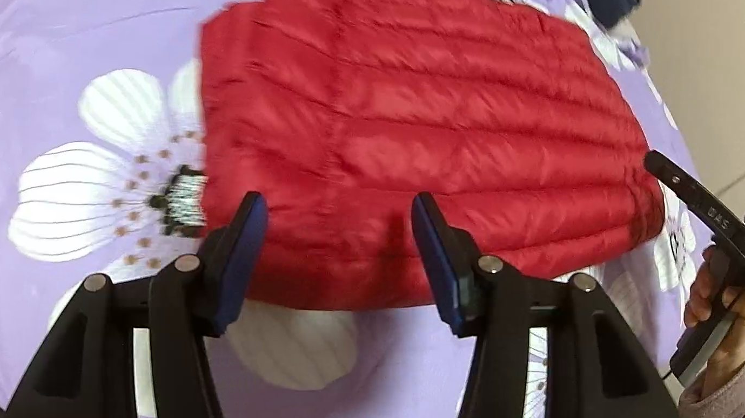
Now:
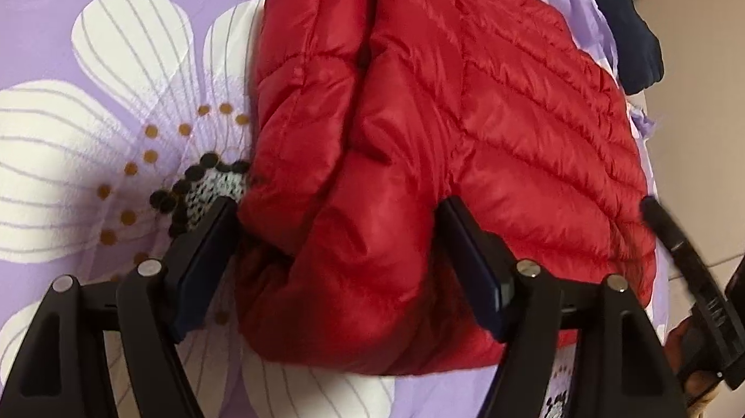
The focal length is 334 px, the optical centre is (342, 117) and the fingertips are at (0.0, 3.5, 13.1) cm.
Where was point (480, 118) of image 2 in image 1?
[350, 99]
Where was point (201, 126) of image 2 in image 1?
[174, 149]
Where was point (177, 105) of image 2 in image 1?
[157, 139]
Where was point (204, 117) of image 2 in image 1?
[176, 143]
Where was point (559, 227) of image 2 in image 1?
[461, 170]
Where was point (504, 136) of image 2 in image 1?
[376, 107]
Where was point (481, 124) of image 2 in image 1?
[352, 104]
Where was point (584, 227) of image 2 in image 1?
[501, 165]
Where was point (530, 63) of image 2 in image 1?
[415, 38]
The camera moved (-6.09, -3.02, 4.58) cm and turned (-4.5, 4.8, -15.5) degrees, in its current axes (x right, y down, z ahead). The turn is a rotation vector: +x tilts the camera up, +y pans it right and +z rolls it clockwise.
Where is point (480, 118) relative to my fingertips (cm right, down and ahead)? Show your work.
Same point in image 1: (350, 99)
Lens distortion: small
Corrected for the turn = (350, 99) rotated by (4.5, -4.8, 15.5) degrees = (330, 72)
Disparity in x = 330 - 480 = -150 px
Pixels from centre = 330 - 342 = -12 px
Depth = (focal length × move right - pixels from centre × move ahead) / disparity = (334 × (-6.09) - (-12) × 4.58) / (-150) = (-2034.06 - (-54.96)) / (-150) = -1979.1 / (-150) = 13.2 cm
Right of the camera ≈ 5.8 cm
Down from the camera ≈ 0.0 cm
Offset = (right, down, depth) - fingertips = (5.8, 0.0, 13.2) - (0.0, 3.5, 13.1) = (5.8, -3.5, 0.1) cm
Is that point where the fingertips would close? no
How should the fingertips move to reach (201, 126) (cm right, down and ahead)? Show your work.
Same point in image 1: (174, 149)
Lens distortion: too large to triangulate
Depth ≈ 14.2 cm
Right of the camera ≈ -6.4 cm
Down from the camera ≈ 0.4 cm
Offset = (right, down, depth) - fingertips = (-6.4, 0.4, 14.2) - (0.0, 3.5, 13.1) = (-6.4, -3.1, 1.1) cm
Is that point where the fingertips would close? no
